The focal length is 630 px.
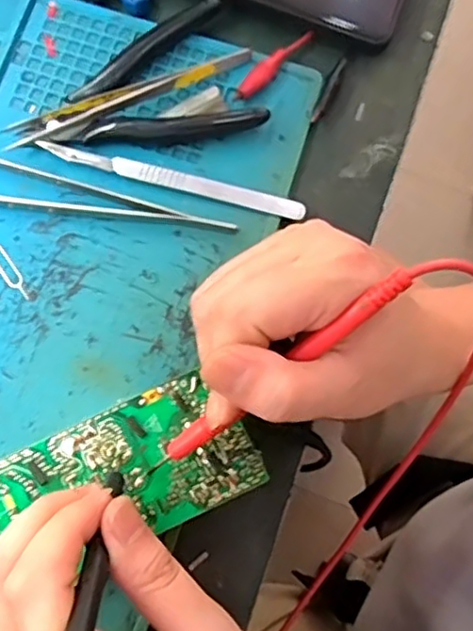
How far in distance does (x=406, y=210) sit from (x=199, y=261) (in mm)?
926

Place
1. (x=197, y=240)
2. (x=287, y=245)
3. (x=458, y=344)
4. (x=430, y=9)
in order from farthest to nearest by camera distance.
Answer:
(x=430, y=9) > (x=197, y=240) > (x=458, y=344) > (x=287, y=245)

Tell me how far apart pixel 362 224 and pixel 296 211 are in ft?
0.112

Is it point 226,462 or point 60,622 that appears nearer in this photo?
point 60,622

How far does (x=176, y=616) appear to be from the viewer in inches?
8.03

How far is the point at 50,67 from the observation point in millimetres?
329

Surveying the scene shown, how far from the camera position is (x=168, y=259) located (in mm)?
311

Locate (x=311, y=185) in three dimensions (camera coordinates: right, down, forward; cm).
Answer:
(3.6, -6.5, 32.9)

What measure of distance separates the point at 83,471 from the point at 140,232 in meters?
0.120

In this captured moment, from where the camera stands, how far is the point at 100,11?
33.9 centimetres

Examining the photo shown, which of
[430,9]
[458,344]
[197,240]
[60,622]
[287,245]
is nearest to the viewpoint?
[60,622]

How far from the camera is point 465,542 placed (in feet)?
1.264

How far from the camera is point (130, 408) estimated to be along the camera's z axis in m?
0.269

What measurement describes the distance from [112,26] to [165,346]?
0.174 m

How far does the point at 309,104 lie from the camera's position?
337 mm

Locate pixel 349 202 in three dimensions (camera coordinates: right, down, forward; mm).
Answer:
(54, -55, 328)

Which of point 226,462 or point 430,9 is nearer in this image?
point 226,462

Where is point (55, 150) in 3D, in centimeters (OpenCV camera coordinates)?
(-9.1, -8.1, 31.3)

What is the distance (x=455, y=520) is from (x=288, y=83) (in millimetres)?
287

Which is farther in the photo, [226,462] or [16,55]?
[16,55]

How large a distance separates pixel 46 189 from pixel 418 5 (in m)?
0.219

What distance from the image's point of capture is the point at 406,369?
25.5cm

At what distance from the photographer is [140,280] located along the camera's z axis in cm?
30.7
